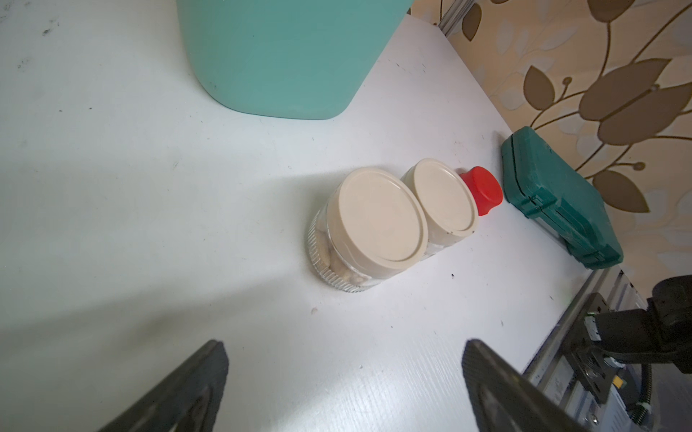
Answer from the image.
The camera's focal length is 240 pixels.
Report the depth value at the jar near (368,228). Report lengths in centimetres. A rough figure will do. 17
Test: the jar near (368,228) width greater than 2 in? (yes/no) yes
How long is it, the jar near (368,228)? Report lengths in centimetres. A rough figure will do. 10
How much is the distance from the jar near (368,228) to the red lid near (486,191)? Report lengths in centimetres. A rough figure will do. 27
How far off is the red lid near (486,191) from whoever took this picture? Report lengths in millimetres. 355
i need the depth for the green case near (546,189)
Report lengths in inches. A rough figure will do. 16
